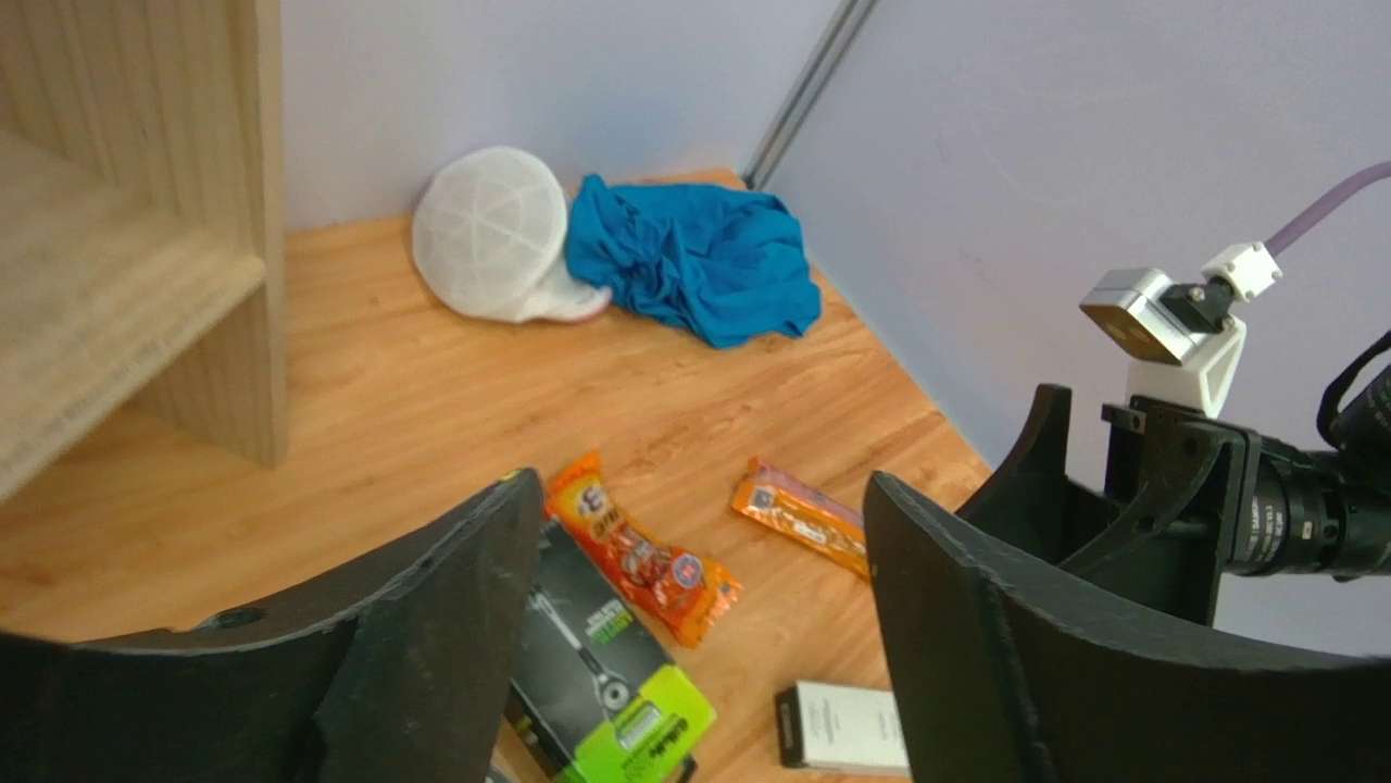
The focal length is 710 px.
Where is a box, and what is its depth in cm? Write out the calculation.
Position in the image: (611, 716)
Opposite edges: (517, 732), (644, 627)
Apparent size = √((644 - 517)² + (732 - 627)²) = 165 px
Physical size ≈ 10.3 cm
Depth = focal length · physical size / apparent size = 710 · 10.3 / 165 = 44.3 cm
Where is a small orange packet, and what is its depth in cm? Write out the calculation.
Position in the image: (668, 580)
Opposite edges: (556, 476), (716, 619)
Apparent size = √((716 - 556)² + (619 - 476)²) = 215 px
Physical size ≈ 17.2 cm
Depth = focal length · physical size / apparent size = 710 · 17.2 / 215 = 56.8 cm
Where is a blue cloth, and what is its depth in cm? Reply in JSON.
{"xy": [692, 246], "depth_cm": 79.5}
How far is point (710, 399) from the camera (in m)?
0.726
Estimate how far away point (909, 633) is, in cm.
11.7
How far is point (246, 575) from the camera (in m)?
0.457
